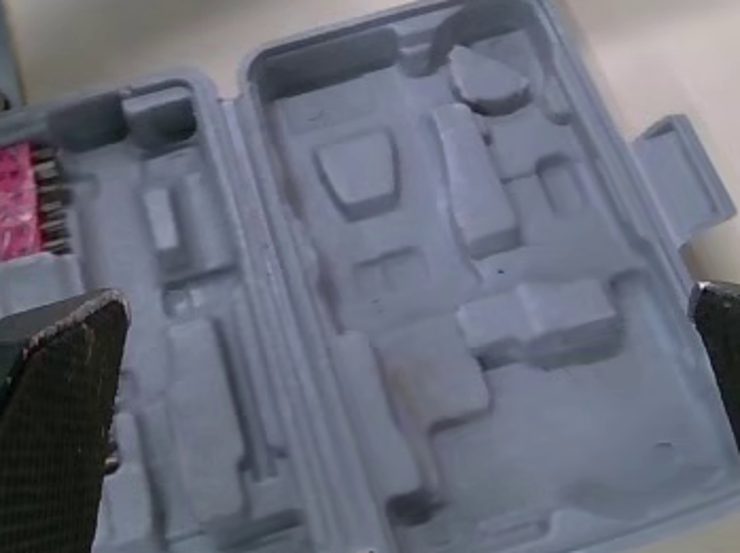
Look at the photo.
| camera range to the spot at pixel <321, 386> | 10.1 inches |
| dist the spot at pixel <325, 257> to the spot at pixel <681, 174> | 4.7 inches |
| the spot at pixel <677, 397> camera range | 10.4 inches |
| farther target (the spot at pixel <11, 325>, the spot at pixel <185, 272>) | the spot at pixel <185, 272> |
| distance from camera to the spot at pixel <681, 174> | 10.7 inches |
